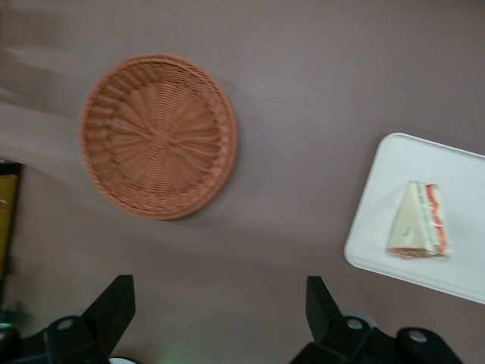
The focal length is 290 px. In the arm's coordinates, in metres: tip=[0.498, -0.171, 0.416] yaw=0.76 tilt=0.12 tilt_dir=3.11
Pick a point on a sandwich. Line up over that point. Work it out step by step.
Sandwich: at (418, 222)
Where the gripper would land: (255, 196)
Gap right in the image ≈ 0.275 m
Gap up in the image ≈ -0.035 m
Image right, in the arm's axes = (cos(yaw), sin(yaw)) = (cos(0.76), sin(0.76)) = (0.725, 0.689)
Image up, in the arm's axes = (-sin(yaw), cos(yaw)) = (-0.689, 0.725)
Move = gap right × image right + gap up × image up = 0.275 × (0.725, 0.689) + (-0.035) × (-0.689, 0.725) = (0.223, 0.164) m
Goal = tip + move = (0.498, -0.171) + (0.223, 0.164) = (0.721, -0.007) m
Distance to move = √(0.223² + 0.164²) = 0.277 m
Lined up before moving (within 0.02 m)? 0.277 ≥ 0.02, so no
